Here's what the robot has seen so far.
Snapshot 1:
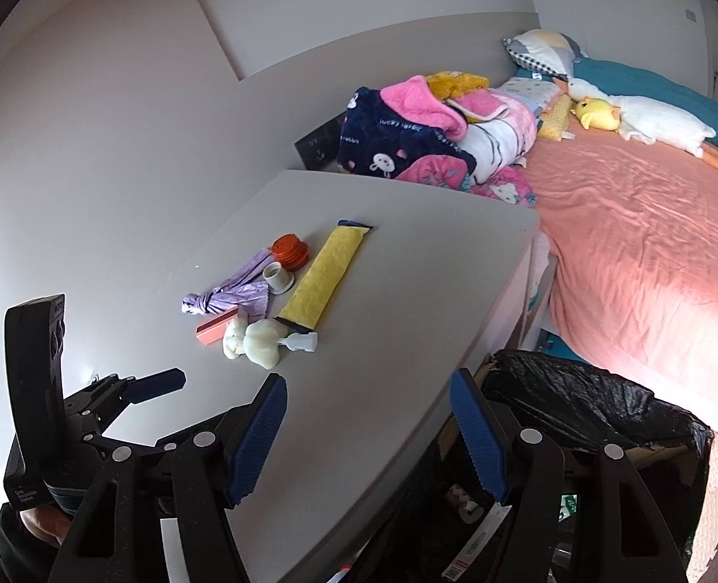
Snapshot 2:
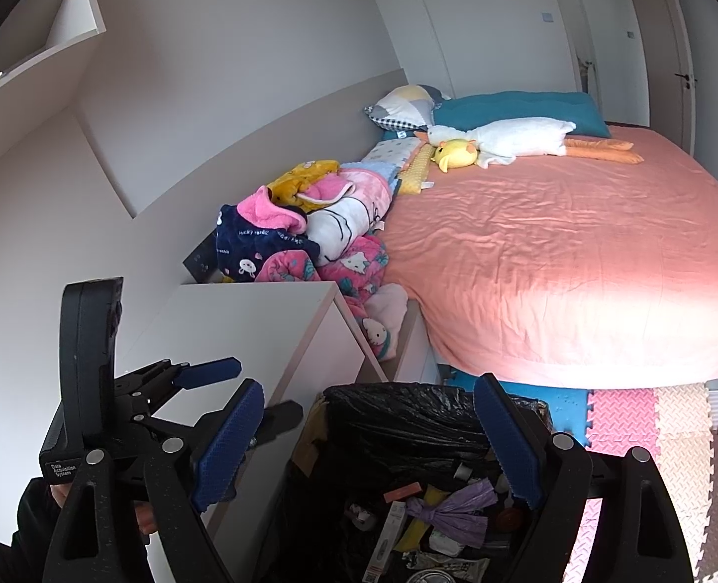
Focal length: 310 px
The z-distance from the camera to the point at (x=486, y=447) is 41 cm.
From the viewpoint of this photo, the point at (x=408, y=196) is 121 cm away.
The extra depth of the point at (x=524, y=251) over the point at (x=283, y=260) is 13 cm.
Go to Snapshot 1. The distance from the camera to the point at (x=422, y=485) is 26 cm.
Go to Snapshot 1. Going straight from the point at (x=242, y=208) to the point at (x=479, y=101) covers 63 cm.
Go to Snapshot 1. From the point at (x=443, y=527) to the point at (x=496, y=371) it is 26 cm.
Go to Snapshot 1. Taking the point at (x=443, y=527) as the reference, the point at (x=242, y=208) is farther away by 21 cm.
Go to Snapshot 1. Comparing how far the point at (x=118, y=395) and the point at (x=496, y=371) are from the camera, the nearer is the point at (x=118, y=395).
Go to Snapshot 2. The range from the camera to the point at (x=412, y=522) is 39 cm.
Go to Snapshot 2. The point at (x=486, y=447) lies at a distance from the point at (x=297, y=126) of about 123 cm.
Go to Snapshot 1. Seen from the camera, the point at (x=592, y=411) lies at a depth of 24 cm.
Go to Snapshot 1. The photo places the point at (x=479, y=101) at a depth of 63 cm.
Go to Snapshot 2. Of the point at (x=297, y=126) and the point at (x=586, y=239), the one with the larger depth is the point at (x=297, y=126).
